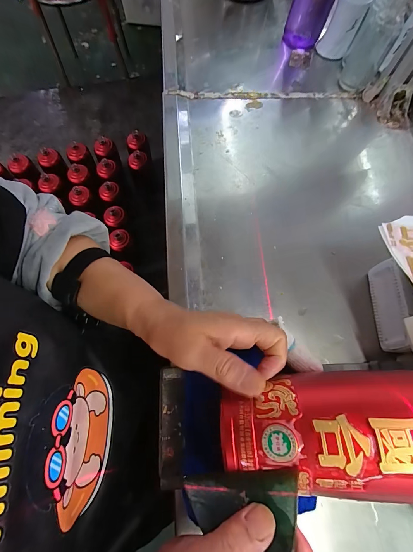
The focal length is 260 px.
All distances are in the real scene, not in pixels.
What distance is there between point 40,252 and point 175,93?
1.197 feet

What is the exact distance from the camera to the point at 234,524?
16.6 centimetres

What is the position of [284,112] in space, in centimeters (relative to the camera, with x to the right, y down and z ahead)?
(13.4, -29.0, 48.4)

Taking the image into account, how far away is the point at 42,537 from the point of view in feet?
0.57

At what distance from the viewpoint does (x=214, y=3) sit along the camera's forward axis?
59.6cm

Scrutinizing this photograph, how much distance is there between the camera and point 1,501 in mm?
149

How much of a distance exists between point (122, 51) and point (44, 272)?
1.63 m

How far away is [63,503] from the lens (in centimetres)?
19.7

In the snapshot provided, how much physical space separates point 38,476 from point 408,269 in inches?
14.64

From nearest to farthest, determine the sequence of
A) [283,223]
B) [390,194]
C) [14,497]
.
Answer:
[14,497] → [390,194] → [283,223]

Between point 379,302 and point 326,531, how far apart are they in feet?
0.81

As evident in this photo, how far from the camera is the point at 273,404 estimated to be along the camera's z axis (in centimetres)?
19.5

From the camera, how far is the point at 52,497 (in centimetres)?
18.4

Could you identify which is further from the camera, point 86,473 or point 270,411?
point 86,473

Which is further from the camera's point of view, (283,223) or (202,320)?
(283,223)

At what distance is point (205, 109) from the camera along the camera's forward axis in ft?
1.50

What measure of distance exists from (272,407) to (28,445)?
175 millimetres

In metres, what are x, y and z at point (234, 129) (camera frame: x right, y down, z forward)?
(0.044, -0.243, 0.448)

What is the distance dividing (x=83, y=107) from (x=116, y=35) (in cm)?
39.9

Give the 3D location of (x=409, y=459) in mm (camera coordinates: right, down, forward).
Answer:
(121, 110, 167)

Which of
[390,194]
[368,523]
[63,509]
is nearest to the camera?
[63,509]

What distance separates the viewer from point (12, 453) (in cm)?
16.3

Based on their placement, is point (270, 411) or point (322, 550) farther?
point (322, 550)
